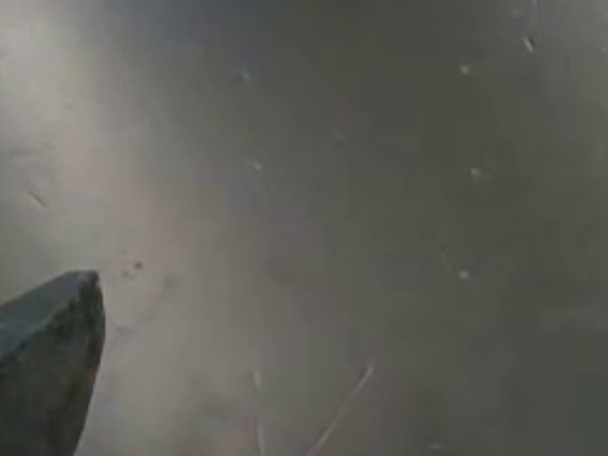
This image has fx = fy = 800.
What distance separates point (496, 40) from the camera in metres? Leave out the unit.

0.224

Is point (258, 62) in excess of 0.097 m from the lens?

Yes

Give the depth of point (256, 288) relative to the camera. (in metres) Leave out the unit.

0.198

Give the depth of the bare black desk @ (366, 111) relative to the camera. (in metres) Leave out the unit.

0.215

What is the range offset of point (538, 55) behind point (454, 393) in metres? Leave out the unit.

0.033

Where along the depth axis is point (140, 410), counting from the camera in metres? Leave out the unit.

0.188

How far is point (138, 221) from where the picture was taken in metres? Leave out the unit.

0.204

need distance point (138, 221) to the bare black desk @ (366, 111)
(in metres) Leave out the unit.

0.067

